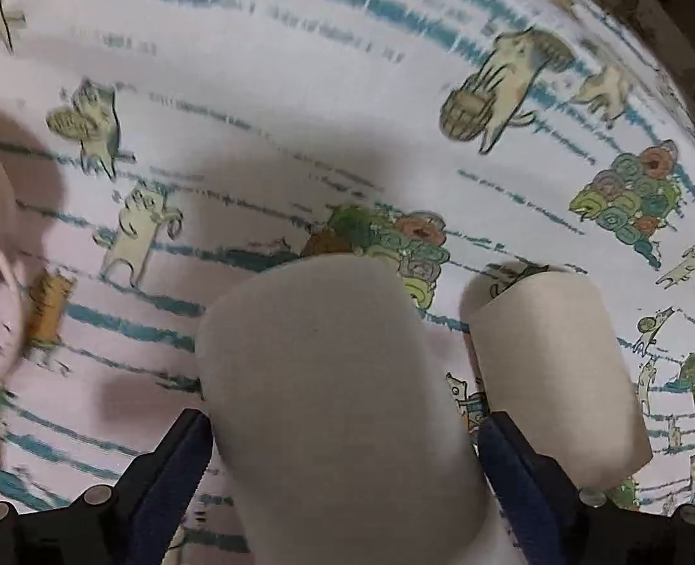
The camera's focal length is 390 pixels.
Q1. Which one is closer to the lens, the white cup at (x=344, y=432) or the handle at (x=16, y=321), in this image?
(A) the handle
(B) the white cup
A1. B

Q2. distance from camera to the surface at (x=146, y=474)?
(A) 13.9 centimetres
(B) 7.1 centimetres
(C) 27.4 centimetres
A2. B

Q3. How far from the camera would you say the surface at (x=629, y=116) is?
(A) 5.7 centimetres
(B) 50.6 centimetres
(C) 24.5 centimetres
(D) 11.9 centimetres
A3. D

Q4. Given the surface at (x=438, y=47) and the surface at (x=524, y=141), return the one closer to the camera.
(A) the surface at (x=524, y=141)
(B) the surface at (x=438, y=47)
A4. B

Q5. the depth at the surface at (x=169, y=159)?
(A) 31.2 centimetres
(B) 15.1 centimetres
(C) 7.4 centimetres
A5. B

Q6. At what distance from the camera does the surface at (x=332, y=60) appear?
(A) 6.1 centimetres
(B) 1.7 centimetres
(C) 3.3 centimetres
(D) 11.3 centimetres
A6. D

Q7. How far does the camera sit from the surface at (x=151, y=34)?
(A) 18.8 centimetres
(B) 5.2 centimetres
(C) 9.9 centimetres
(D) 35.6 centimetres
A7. C

